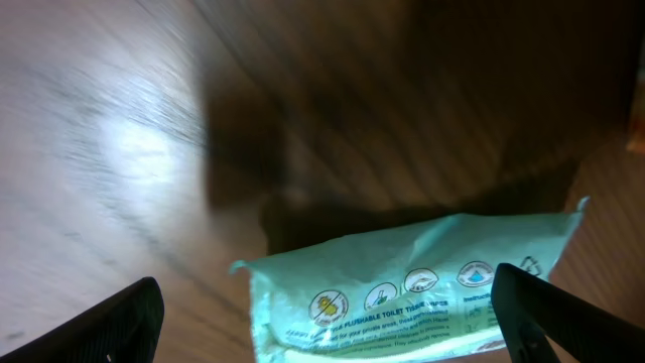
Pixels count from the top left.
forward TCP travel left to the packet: 14 mm
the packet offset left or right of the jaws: right by 19 mm
